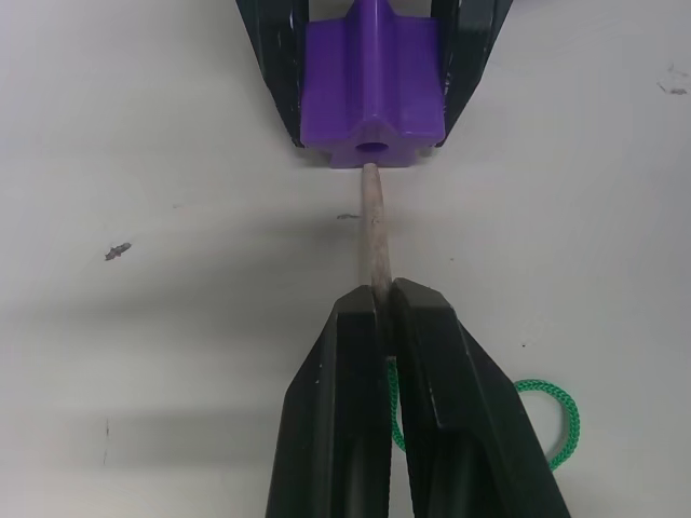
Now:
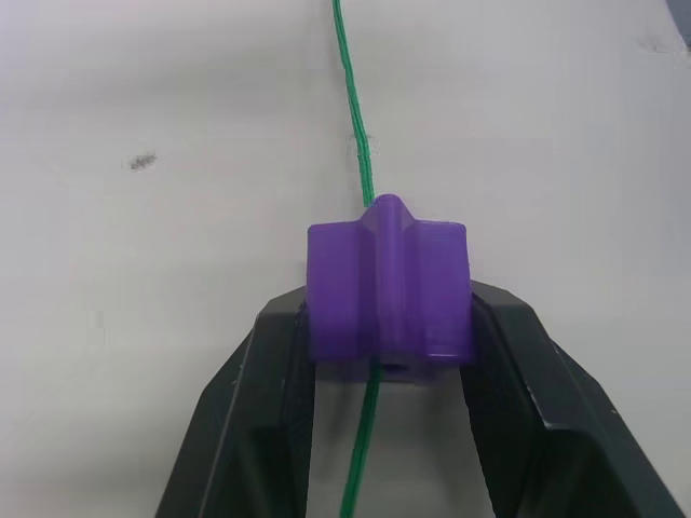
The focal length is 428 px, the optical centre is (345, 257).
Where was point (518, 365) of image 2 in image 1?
on the gripper
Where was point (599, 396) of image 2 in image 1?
on the gripper
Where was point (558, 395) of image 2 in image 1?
on the gripper
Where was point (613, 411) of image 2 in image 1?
on the gripper
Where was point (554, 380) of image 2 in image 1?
on the gripper
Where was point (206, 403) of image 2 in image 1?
on the gripper
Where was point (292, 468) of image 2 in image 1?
on the gripper
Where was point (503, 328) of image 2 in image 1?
on the gripper
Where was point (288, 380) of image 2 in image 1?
on the gripper
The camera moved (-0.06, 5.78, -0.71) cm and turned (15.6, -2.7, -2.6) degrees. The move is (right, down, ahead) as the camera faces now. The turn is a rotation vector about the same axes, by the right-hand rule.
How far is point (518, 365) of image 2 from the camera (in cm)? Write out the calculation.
In image 1: it moves with the camera, so can't triangulate
Depth by eye ≈ 6.3 cm
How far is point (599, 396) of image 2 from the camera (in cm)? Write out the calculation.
In image 1: it moves with the camera, so can't triangulate
Depth by eye ≈ 6.1 cm
